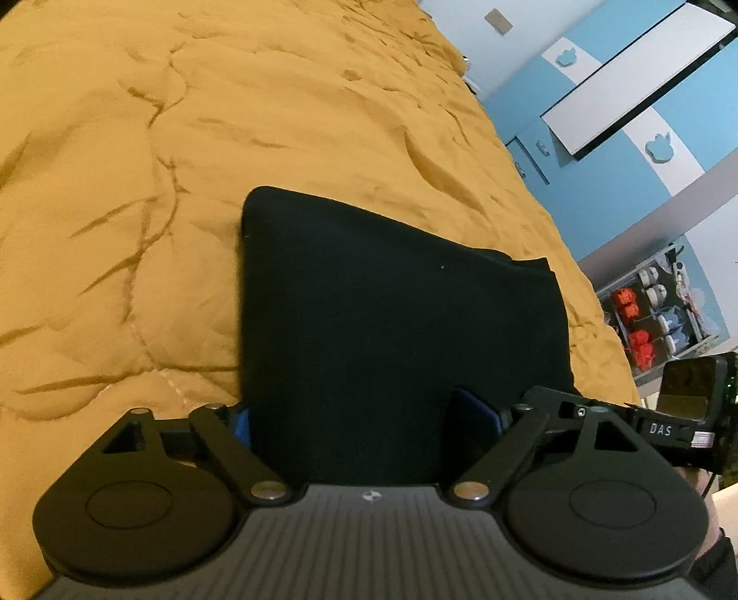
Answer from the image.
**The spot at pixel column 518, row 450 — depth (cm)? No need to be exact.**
8

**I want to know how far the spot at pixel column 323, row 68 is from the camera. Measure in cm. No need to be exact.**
29

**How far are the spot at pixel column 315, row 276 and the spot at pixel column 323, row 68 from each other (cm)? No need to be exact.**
29

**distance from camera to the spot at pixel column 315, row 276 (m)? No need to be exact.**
0.14

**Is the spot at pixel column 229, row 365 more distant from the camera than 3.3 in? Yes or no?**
Yes.

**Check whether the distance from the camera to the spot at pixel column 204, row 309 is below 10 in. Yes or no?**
Yes.

